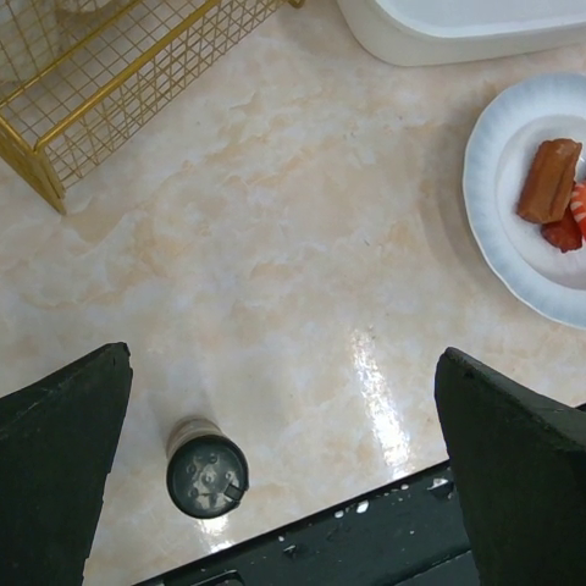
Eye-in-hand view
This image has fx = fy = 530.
Would the white plate near 497,133 mostly fit inside a crop of the image's right half?
=> yes
If this photo were rotated 180 degrees, would the white plate near 497,133 end up right of centre?
=> no
